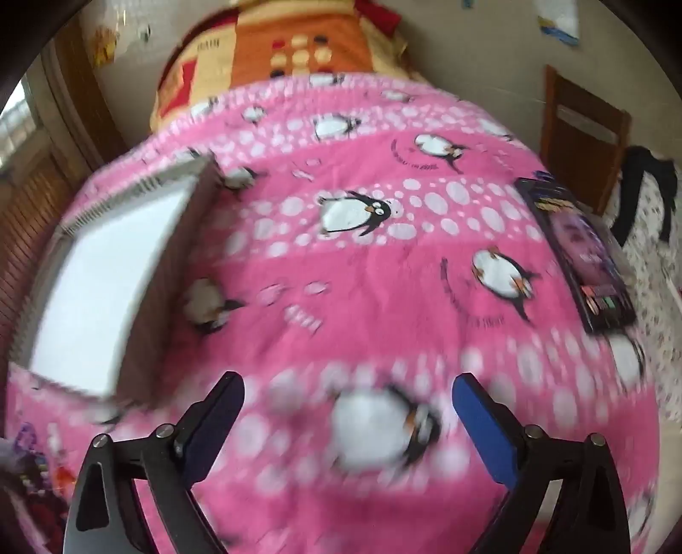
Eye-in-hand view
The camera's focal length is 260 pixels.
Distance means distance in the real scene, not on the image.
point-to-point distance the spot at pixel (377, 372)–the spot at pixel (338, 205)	12.4 cm
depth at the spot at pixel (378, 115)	23.5 cm
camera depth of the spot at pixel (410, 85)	27.7 cm
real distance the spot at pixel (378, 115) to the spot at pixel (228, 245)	21.3 cm
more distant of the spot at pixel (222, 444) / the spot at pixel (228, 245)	the spot at pixel (228, 245)
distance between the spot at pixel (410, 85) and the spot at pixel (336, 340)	37.8 cm
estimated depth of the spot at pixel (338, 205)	18.4 cm
